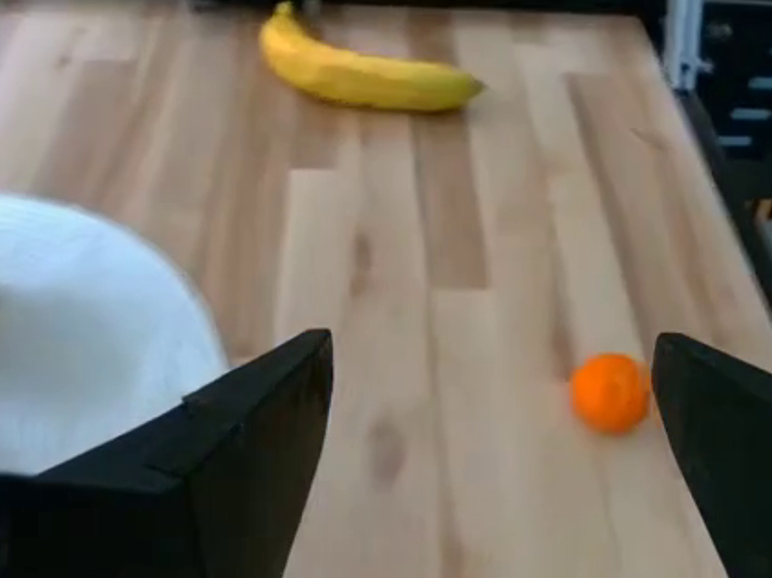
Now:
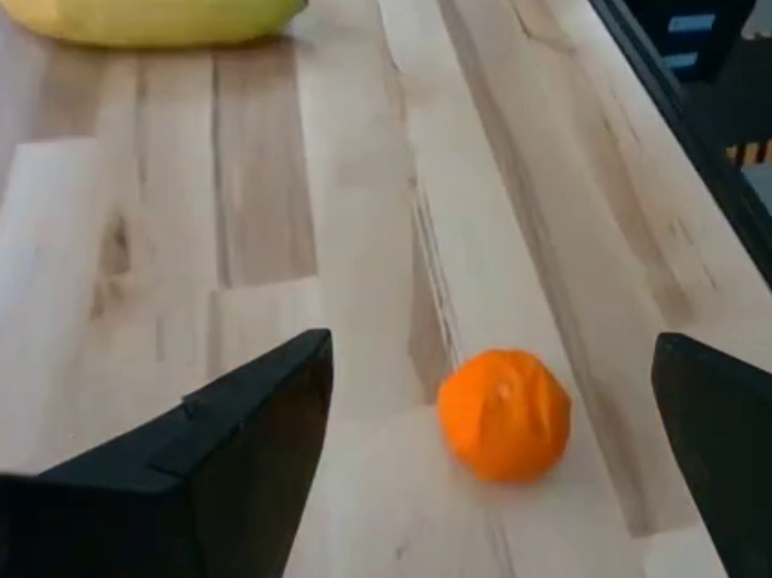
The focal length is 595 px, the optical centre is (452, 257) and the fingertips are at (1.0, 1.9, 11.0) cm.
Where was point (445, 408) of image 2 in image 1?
[578, 385]
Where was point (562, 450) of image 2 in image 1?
[641, 421]
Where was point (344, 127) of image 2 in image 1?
[504, 185]
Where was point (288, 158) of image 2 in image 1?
[468, 203]
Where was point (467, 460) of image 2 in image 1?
[589, 420]
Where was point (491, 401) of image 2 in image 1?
[609, 384]
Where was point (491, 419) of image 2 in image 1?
[608, 396]
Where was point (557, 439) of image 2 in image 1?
[641, 414]
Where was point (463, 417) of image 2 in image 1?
[590, 393]
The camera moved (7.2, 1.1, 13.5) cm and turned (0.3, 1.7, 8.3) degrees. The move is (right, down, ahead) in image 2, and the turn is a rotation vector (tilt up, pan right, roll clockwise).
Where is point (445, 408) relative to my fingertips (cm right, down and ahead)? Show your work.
Match in image 1: (578, 385)
Lens distortion: small
Without the rotation = (578, 385) rotated by (-0.3, -1.7, -8.3) degrees = (577, 369)
Parallax in x = 577 - 445 = 132 px
Pixels from centre = 577 - 452 = 125 px
Depth = (focal length * move right - pixels from centre * move ahead) / parallax = (595 * 7.2 - 125 * 13.5) / 132 = (4284 - 1687.5) / 132 = 2596.5 / 132 = 19.7 cm
Right of the camera = (x - centre x) * depth / focal length = (445 - 452) * 19.7 / 595 = -0.2 cm
Down from the camera = (y - centre y) * depth / focal length = (408 - 257) * 19.7 / 595 = 5.0 cm
From the fingertips = (right, down, depth) - fingertips = (-0.2, 5.0, 19.7) - (1.0, 1.9, 11.0) = (-1.2, 3.1, 8.7) cm
If I closed now, would that point be between the fingertips? no
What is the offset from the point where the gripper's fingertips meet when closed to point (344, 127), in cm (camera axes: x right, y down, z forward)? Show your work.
Match in image 1: (504, 185)
Lens distortion: small
Without the rotation = (504, 185) rotated by (-0.3, -1.7, -8.3) degrees = (476, 183)
Parallax in x = 476 - 344 = 132 px
Pixels from centre = 476 - 452 = 24 px
Depth = (focal length * move right - pixels from centre * move ahead) / parallax = (595 * 7.2 - 24 * 13.5) / 132 = (4284 - 324) / 132 = 3960 / 132 = 30.0 cm
Right of the camera = (x - centre x) * depth / focal length = (344 - 452) * 30.0 / 595 = -5.4 cm
Down from the camera = (y - centre y) * depth / focal length = (127 - 257) * 30.0 / 595 = -6.6 cm
From the fingertips = (right, down, depth) - fingertips = (-5.4, -6.6, 30.0) - (1.0, 1.9, 11.0) = (-6.4, -8.5, 19.0) cm
If I closed now, would that point be between the fingertips? no
